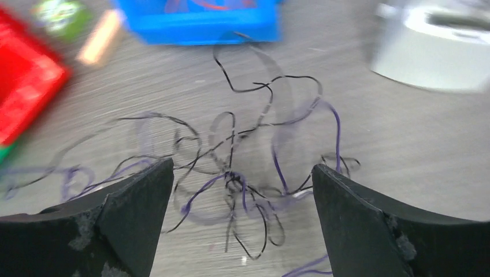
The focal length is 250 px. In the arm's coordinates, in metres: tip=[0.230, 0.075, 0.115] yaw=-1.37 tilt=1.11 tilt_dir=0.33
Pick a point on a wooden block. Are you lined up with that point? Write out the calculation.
Wooden block: pixel (99, 46)
Where the gripper would land if lowered straight down: (270, 177)
Offset right in the picture ≈ -0.207 m
Offset up in the picture ≈ 0.162 m
Picture right, in the arm's axes = (cos(yaw), sin(yaw)) = (cos(-1.37), sin(-1.37)) = (0.199, -0.980)
Picture up, in the arm's axes = (-sin(yaw), cos(yaw)) = (0.980, 0.199)
Move = offset right × picture right + offset up × picture up = -0.207 × (0.199, -0.980) + 0.162 × (0.980, 0.199) = (0.118, 0.235) m
Target = tip + move = (0.230, 0.075) + (0.118, 0.235) = (0.348, 0.310) m
Length of the move = √(0.118² + 0.235²) = 0.263 m
Lined up (within 0.02 m)? 0.263 ≥ 0.02, so no
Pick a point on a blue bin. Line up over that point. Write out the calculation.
Blue bin: pixel (186, 24)
Where the gripper would land if lowered straight down: (270, 177)
Offset right in the picture ≈ -0.068 m
Offset up in the picture ≈ 0.141 m
Picture right, in the arm's axes = (cos(yaw), sin(yaw)) = (cos(-1.37), sin(-1.37)) = (0.199, -0.980)
Picture up, in the arm's axes = (-sin(yaw), cos(yaw)) = (0.980, 0.199)
Move = offset right × picture right + offset up × picture up = -0.068 × (0.199, -0.980) + 0.141 × (0.980, 0.199) = (0.125, 0.095) m
Target = tip + move = (0.230, 0.075) + (0.125, 0.095) = (0.355, 0.170) m
Length of the move = √(0.125² + 0.095²) = 0.157 m
Lined up before moving (within 0.02 m)? 0.157 ≥ 0.02, so no
